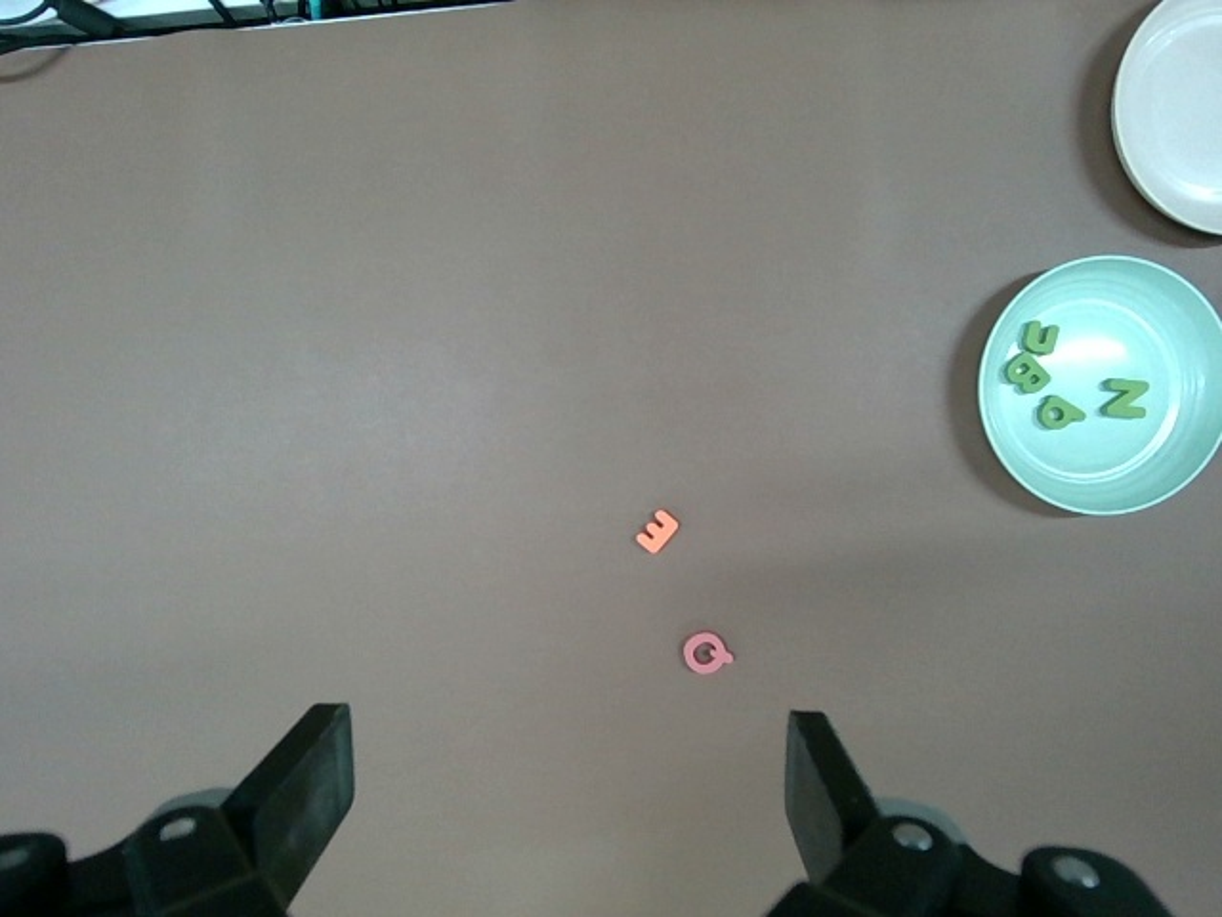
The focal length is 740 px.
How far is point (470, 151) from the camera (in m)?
0.577
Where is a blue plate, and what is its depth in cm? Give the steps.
Position in the image: (1100, 367)
Edges: (1099, 256), (1099, 514)
Size in the image = 514 - 256 = 258 px
Physical size: about 19.9 cm
Distance from the camera = focal length * physical size / size in the image = 740 * 19.9 / 258 = 57.1 cm
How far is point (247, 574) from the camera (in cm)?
58.9
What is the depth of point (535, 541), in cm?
59.0
